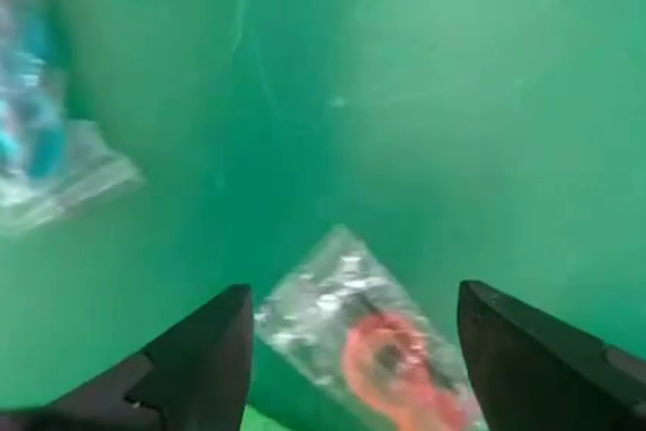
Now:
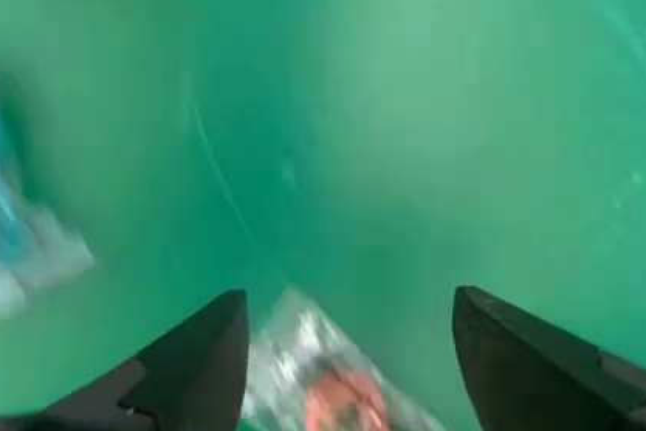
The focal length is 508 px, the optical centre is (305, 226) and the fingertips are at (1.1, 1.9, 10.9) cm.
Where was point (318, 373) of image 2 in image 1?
[359, 311]
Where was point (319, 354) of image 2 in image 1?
[362, 292]
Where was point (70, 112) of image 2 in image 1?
[117, 21]
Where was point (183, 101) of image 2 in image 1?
[235, 21]
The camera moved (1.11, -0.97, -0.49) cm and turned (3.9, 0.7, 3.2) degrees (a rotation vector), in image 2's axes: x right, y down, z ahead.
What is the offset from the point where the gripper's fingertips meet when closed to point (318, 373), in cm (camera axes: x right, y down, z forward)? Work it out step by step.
Same point in image 1: (359, 311)
Lens distortion: small
With the camera's turn undone = (359, 311) rotated by (-3.9, -0.7, -3.2) degrees = (359, 344)
Shift in x = 359 - 318 = 41 px
Pixels from centre = 359 - 305 = 54 px
Depth = (focal length · move right - pixels from centre · move ahead) / shift = (508 · 1.11 - 54 · (-0.49)) / 41 = (563.88 - (-26.46)) / 41 = 590.34 / 41 = 14.4 cm
Right of the camera = (x - centre x) · depth / focal length = (318 - 305) · 14.4 / 508 = 0.4 cm
Down from the camera = (y - centre y) · depth / focal length = (373 - 226) · 14.4 / 508 = 4.2 cm
Offset = (right, down, depth) - fingertips = (0.4, 4.2, 14.4) - (1.1, 1.9, 10.9) = (-0.7, 2.3, 3.5) cm
Is that point where the fingertips would close? no
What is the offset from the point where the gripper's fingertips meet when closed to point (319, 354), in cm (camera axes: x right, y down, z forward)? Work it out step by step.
Same point in image 1: (362, 292)
Lens distortion: small
With the camera's turn undone = (362, 292) rotated by (-3.9, -0.7, -3.2) degrees = (361, 324)
Shift in x = 361 - 319 = 42 px
Pixels from centre = 361 - 305 = 56 px
Depth = (focal length · move right - pixels from centre · move ahead) / shift = (508 · 1.11 - 56 · (-0.49)) / 42 = (563.88 - (-27.44)) / 42 = 591.32 / 42 = 14.1 cm
Right of the camera = (x - centre x) · depth / focal length = (319 - 305) · 14.1 / 508 = 0.4 cm
Down from the camera = (y - centre y) · depth / focal length = (354 - 226) · 14.1 / 508 = 3.6 cm
Offset = (right, down, depth) - fingertips = (0.4, 3.6, 14.1) - (1.1, 1.9, 10.9) = (-0.7, 1.7, 3.2) cm
Is that point where the fingertips would close? no
